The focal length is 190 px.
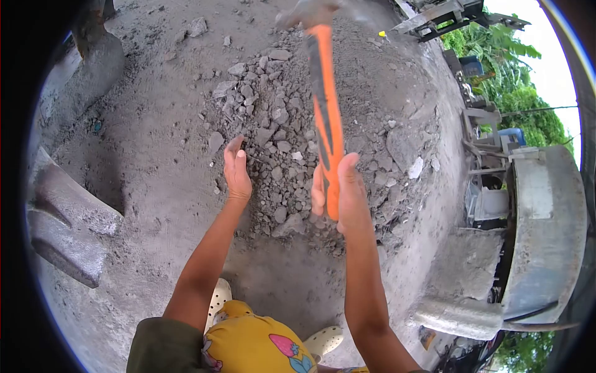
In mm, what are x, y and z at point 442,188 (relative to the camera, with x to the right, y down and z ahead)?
(784, -14, 1029)

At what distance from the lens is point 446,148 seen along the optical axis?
45.64 inches

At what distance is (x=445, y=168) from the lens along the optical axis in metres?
1.079

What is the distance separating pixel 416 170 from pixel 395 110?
0.201 m

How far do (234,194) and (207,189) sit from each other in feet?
0.275

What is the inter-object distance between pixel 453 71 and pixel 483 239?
109.95 inches

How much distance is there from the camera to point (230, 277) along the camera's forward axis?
38.7 cm

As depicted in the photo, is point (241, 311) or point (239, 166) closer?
point (241, 311)

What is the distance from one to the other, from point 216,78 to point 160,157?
0.246 m

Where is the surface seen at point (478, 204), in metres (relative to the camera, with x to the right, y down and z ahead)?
(1.205, 0.107, 1.061)

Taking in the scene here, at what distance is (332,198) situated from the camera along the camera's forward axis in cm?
23.8

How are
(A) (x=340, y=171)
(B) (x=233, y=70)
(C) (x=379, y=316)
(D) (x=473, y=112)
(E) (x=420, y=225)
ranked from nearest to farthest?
(A) (x=340, y=171) < (C) (x=379, y=316) < (B) (x=233, y=70) < (E) (x=420, y=225) < (D) (x=473, y=112)

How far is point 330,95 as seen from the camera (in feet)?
0.578

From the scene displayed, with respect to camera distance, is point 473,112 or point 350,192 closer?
point 350,192

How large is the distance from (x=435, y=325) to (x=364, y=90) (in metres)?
1.176

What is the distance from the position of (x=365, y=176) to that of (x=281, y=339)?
454mm

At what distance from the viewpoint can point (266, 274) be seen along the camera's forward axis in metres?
0.441

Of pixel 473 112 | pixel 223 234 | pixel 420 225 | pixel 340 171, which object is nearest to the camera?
pixel 340 171

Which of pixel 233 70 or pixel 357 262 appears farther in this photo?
pixel 233 70

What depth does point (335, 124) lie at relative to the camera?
19.1 cm

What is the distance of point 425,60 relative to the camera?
4.284 feet

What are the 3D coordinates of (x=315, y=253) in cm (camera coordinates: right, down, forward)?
(-1.0, 17.8, 52.6)

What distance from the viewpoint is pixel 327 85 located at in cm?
17.1
